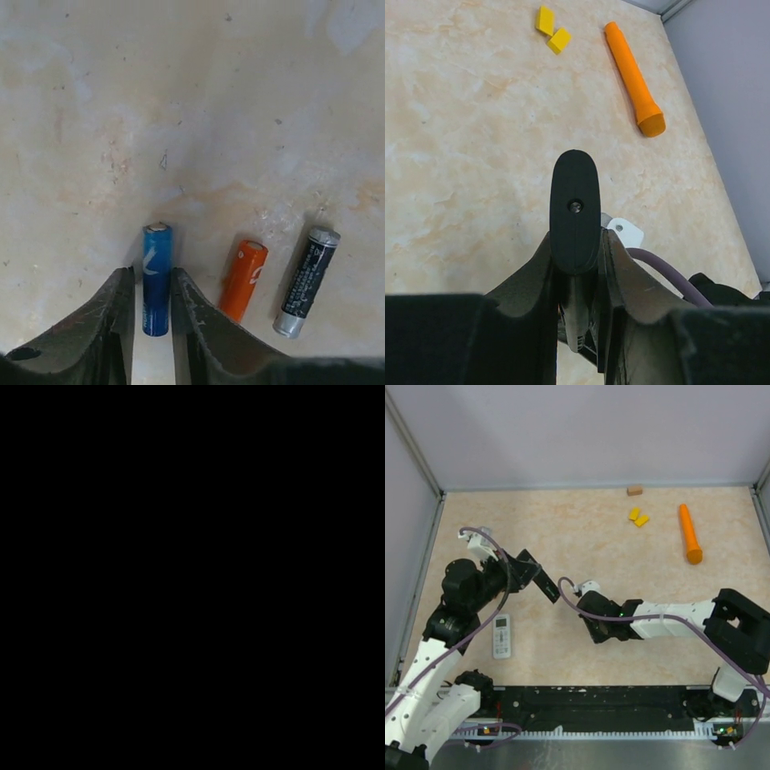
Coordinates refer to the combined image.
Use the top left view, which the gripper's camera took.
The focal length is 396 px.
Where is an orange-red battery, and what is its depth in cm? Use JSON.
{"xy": [242, 280], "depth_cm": 13.9}
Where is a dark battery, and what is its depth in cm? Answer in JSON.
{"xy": [308, 282], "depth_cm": 13.7}
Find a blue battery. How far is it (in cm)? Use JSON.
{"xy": [157, 251], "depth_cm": 14.1}
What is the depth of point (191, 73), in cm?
12.8
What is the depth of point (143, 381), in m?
0.168
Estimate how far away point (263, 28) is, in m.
0.122
